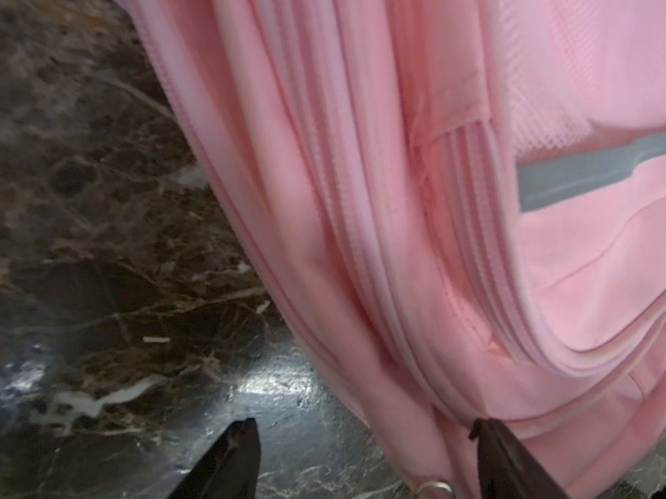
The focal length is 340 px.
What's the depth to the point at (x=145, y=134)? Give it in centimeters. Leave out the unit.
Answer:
10.7
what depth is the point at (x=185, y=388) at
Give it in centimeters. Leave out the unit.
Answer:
12.0
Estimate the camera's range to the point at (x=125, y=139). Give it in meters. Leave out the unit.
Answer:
0.105
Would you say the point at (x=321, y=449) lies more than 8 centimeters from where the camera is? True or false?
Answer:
true
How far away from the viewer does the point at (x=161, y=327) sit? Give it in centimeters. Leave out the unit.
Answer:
11.5
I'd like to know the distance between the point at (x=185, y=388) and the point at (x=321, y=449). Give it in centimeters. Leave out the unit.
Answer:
6.1
